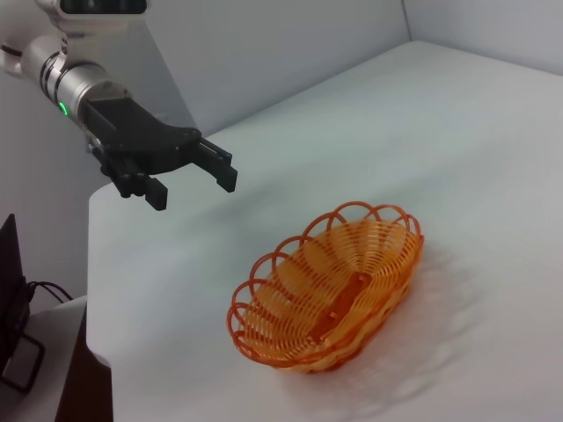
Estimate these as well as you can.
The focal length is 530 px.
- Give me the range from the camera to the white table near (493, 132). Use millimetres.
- roughly 571 millimetres
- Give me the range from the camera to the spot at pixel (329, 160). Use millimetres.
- roughly 655 millimetres
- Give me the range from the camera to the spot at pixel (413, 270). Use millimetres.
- roughly 403 millimetres
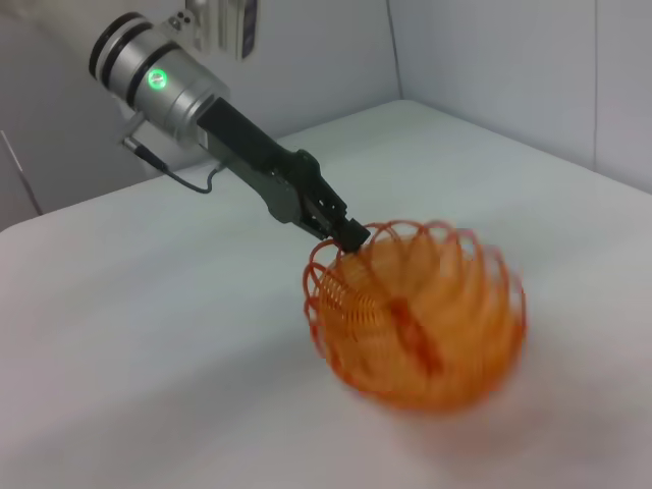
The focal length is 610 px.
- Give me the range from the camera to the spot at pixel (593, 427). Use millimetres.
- roughly 345 millimetres
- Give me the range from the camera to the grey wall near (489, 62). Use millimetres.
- roughly 721 millimetres
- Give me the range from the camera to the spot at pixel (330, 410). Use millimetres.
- roughly 399 millimetres
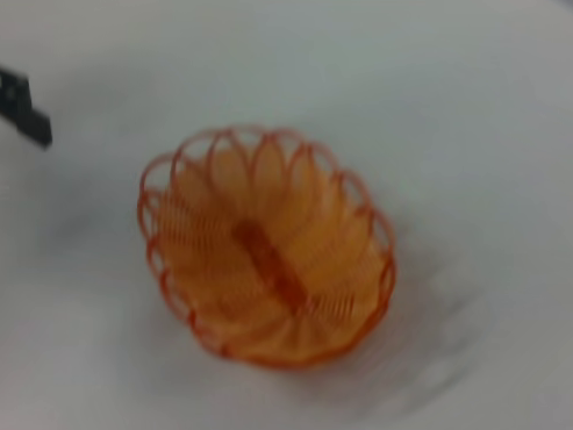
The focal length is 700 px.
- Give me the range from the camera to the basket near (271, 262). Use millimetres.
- roughly 417 millimetres
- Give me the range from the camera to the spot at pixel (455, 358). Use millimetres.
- roughly 361 millimetres
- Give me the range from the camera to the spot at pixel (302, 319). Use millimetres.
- roughly 388 millimetres
